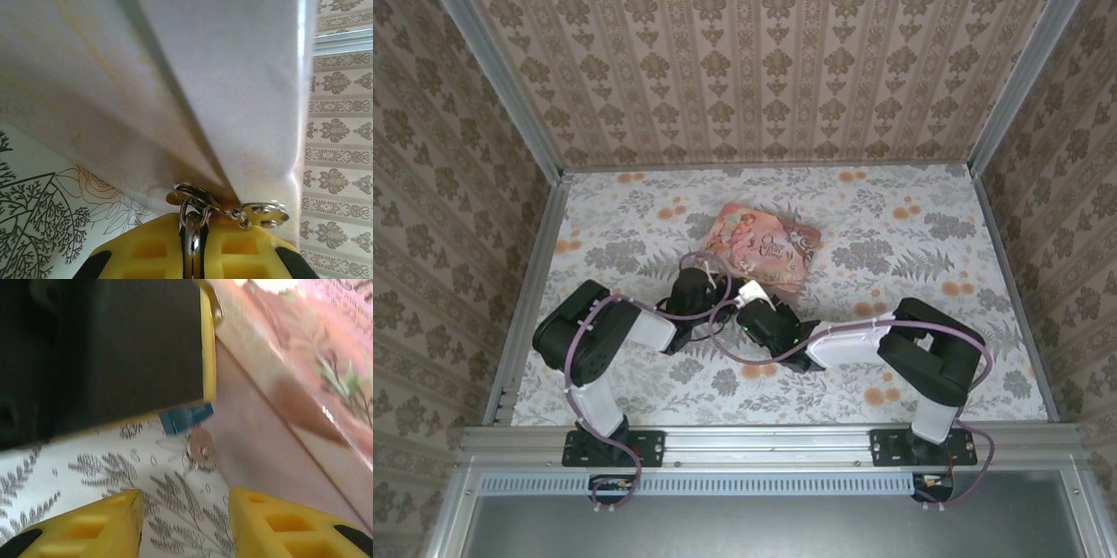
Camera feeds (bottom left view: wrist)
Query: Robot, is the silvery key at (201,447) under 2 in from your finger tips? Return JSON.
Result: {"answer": true}
